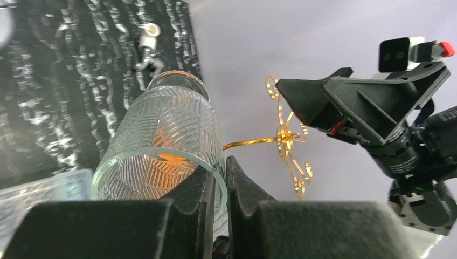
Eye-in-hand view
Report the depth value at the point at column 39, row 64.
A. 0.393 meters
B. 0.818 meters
A. 0.393 meters

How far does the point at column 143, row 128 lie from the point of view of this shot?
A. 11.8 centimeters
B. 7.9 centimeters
A. 11.8 centimeters

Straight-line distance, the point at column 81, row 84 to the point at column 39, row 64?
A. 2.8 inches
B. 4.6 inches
A. 2.8 inches

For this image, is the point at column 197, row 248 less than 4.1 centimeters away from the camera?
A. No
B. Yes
A. No

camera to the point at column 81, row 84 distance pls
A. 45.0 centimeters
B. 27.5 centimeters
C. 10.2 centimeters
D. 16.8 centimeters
A. 45.0 centimeters

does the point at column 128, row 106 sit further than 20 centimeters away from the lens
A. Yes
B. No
A. Yes

